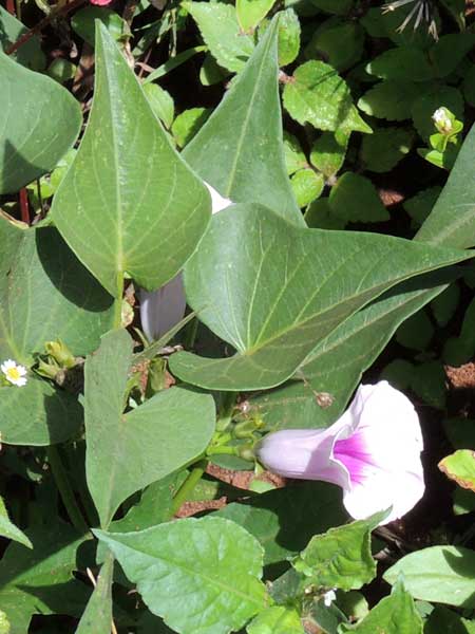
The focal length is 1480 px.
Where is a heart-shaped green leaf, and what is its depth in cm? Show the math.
Position in the image: (284, 292)
Edges: (170, 359), (468, 254)
Size in the image = √((468 − 170)² + (359 − 254)²) = 316 px
Real size ≈ 9.7 cm
Distance from the camera = focal length × real size ÷ size in the image = 1480 × 9.7 ÷ 316 = 45.4 cm
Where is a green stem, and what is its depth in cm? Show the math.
Position in the image: (65, 490)
Edges: (49, 447), (82, 534)
Size in the image = √((82 − 49)² + (534 − 447)²) = 93 px
Real size ≈ 3.2 cm
Distance from the camera = focal length × real size ÷ size in the image = 1480 × 3.2 ÷ 93 = 50.9 cm
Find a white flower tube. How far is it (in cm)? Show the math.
Position in the image: (359, 452)
Edges: (258, 450), (420, 452)
Size in the image = √((420 − 258)² + (452 − 450)²) = 162 px
Real size ≈ 5.1 cm
Distance from the camera = focal length × real size ÷ size in the image = 1480 × 5.1 ÷ 162 = 46.6 cm
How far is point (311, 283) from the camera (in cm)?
45.0
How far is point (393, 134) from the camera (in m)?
0.611
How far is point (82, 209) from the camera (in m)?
0.449
